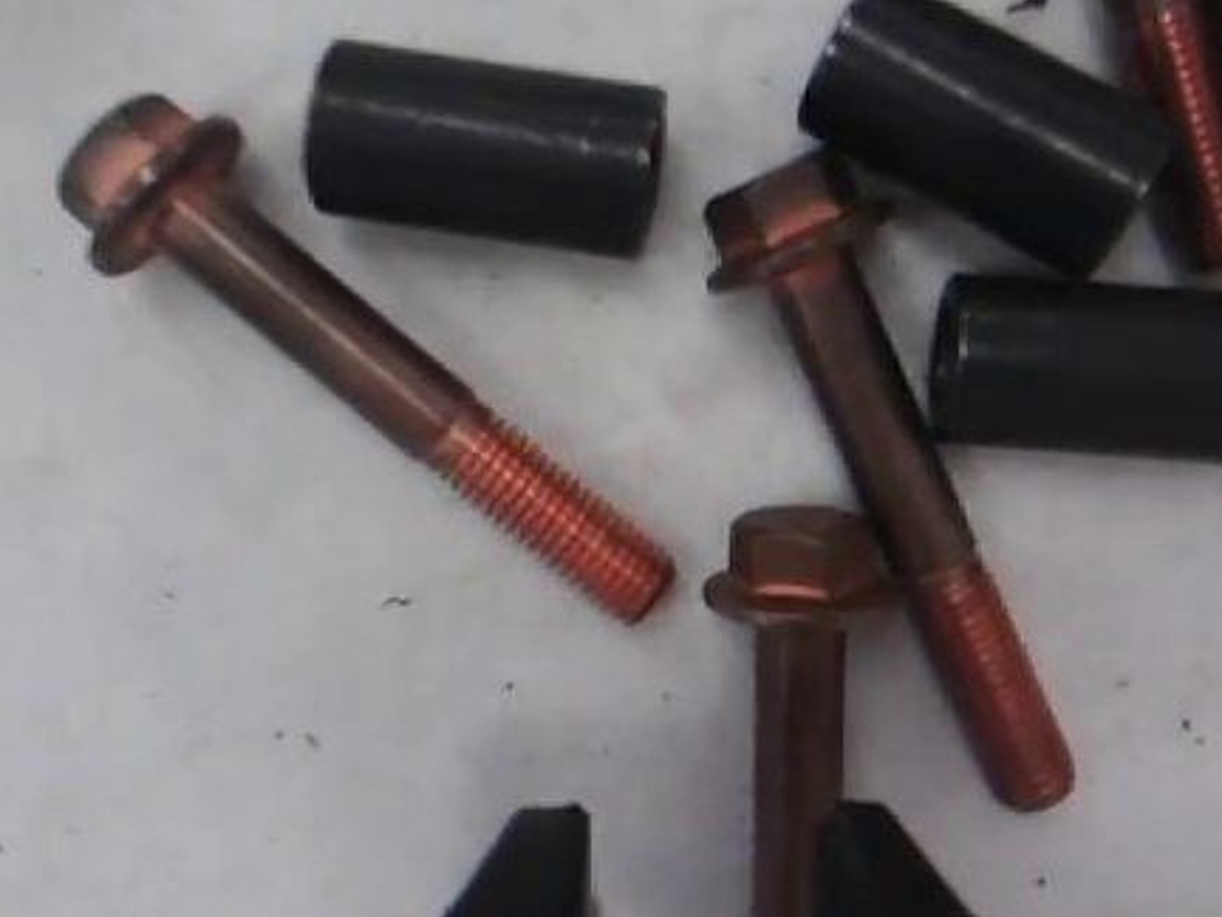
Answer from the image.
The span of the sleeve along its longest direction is 3.5cm.
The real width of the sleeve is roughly 1.7cm.
